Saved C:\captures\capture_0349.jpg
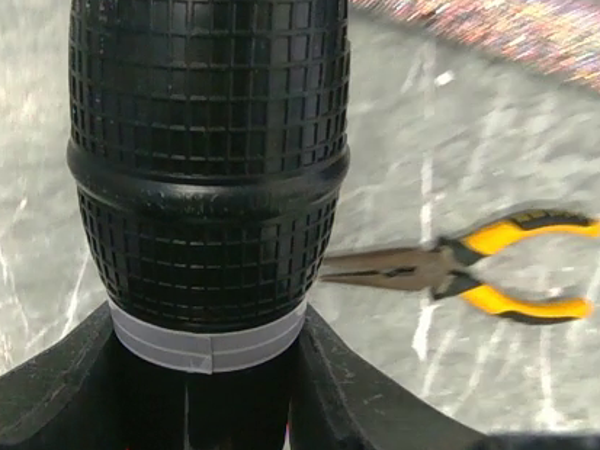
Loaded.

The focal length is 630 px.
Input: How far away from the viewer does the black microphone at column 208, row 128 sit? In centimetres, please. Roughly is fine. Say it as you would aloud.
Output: Eight centimetres.
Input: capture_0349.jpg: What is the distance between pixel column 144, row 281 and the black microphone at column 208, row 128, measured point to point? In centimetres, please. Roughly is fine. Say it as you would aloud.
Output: Three centimetres.
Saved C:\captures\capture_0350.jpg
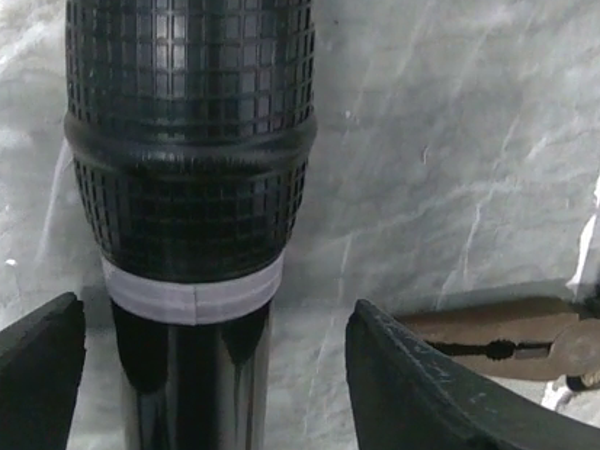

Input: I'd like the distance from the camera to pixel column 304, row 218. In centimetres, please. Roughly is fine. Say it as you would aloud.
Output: Fifteen centimetres.
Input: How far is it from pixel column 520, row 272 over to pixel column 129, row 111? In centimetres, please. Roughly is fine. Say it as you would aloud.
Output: Twelve centimetres.
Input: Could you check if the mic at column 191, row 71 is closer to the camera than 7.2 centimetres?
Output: No.
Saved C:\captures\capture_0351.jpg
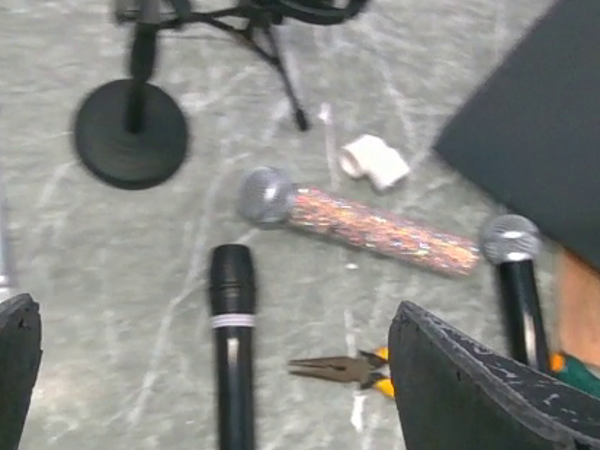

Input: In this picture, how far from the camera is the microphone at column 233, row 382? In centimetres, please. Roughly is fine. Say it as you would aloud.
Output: Fifty-one centimetres.
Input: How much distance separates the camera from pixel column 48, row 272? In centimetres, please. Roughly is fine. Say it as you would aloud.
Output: Fifty-two centimetres.
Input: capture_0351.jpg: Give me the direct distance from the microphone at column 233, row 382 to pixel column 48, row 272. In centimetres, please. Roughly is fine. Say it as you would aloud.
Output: Eighteen centimetres.
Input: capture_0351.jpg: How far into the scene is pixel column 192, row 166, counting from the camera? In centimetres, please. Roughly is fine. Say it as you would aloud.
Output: Fifty-nine centimetres.
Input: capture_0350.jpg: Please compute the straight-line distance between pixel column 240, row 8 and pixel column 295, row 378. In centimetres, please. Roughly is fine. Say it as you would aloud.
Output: Eleven centimetres.
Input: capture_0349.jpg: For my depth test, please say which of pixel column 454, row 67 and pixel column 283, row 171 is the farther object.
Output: Pixel column 454, row 67.
